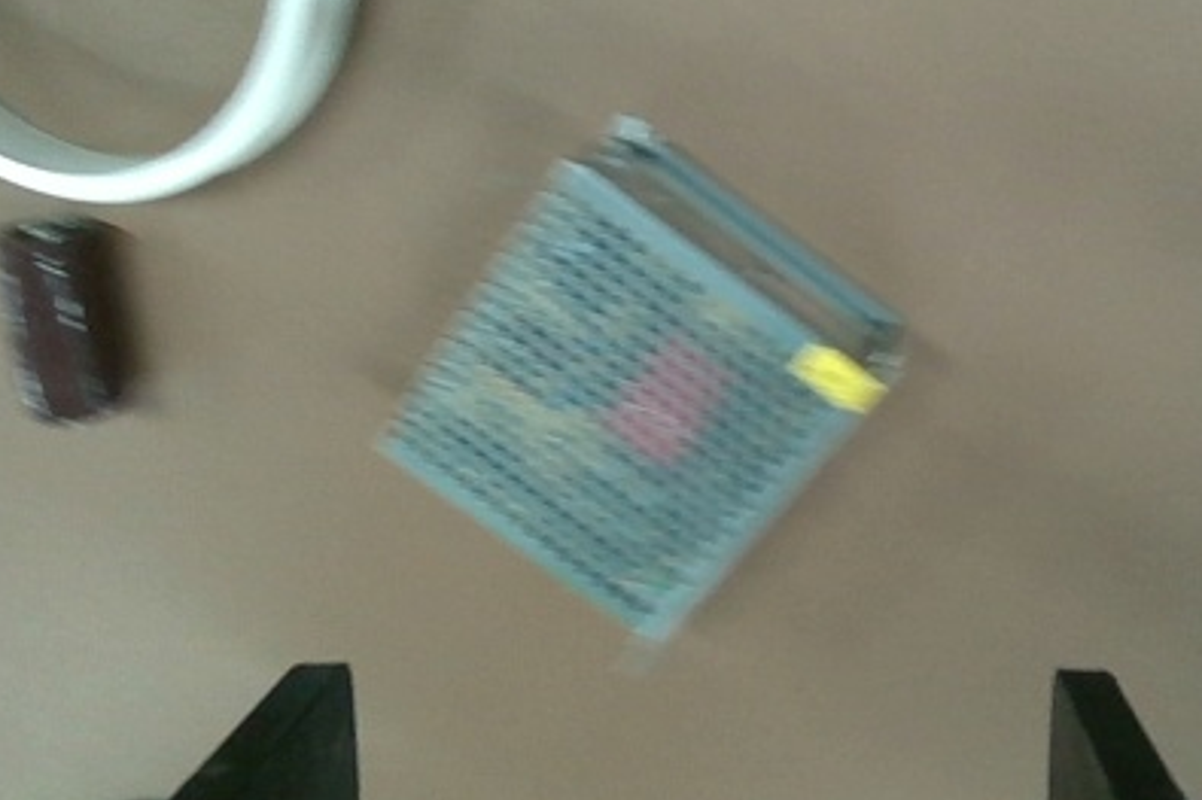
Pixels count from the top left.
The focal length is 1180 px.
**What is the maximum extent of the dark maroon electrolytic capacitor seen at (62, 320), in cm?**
roughly 6.6cm

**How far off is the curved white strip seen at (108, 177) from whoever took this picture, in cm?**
roughly 35.1cm

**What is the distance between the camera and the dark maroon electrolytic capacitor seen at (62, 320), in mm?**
roughly 369mm

